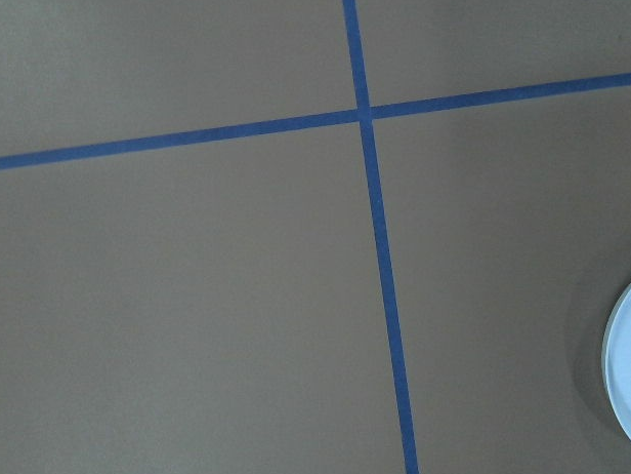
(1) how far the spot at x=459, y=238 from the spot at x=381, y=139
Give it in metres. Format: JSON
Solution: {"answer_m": 0.097}
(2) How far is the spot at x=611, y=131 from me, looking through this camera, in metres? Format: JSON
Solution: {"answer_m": 0.363}
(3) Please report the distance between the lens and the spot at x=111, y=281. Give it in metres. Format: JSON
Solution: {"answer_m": 0.369}
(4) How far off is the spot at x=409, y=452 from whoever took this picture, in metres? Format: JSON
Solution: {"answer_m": 0.370}
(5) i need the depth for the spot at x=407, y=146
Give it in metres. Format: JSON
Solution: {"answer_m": 0.365}
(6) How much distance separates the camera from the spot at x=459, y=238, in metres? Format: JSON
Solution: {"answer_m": 0.366}
